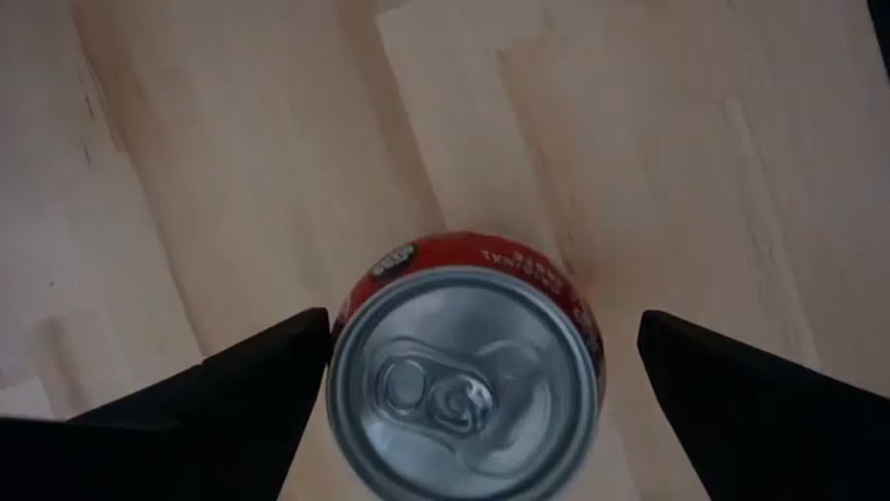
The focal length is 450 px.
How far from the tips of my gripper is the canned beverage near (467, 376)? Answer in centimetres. The canned beverage near (467, 376) is 2.2 cm away.
